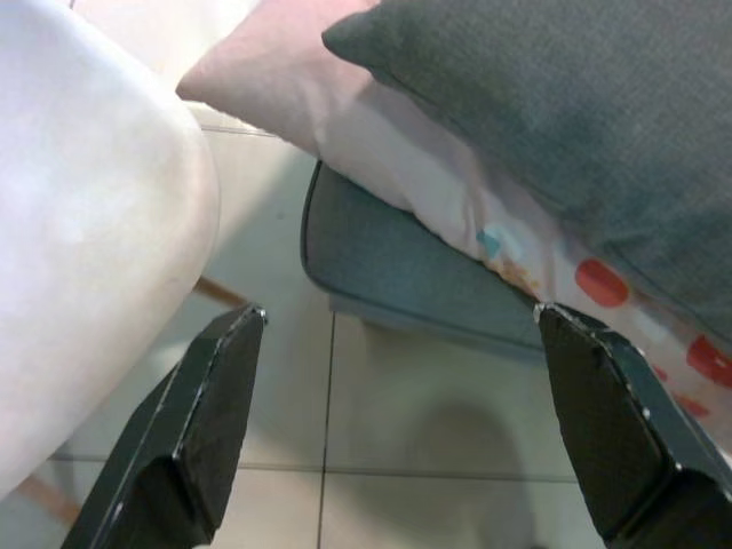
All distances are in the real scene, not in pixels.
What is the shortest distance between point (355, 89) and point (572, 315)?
0.33 metres

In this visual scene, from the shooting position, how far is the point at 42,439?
0.32 metres

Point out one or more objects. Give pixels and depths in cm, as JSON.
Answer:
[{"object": "white rounded chair shell", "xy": [80, 240], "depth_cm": 36.8}]

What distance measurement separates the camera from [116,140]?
405 mm

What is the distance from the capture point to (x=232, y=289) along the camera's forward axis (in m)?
0.81

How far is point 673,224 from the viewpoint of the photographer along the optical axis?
23.9 centimetres

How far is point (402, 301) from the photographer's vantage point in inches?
16.74

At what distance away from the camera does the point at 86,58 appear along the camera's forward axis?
1.382 feet

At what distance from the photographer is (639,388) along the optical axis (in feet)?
0.25

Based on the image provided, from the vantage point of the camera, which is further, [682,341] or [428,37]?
[682,341]

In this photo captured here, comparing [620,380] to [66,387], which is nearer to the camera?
[620,380]

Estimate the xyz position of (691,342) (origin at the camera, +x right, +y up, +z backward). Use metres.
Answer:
(0.226, -0.046, -0.328)

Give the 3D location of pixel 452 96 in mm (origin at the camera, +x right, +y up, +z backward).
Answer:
(48, 102, -266)

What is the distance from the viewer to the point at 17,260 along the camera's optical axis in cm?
35.5

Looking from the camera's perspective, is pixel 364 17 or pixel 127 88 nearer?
pixel 364 17

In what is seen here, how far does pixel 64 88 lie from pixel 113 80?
0.138ft

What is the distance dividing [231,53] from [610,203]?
0.35 metres

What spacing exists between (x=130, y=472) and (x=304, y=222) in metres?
0.44
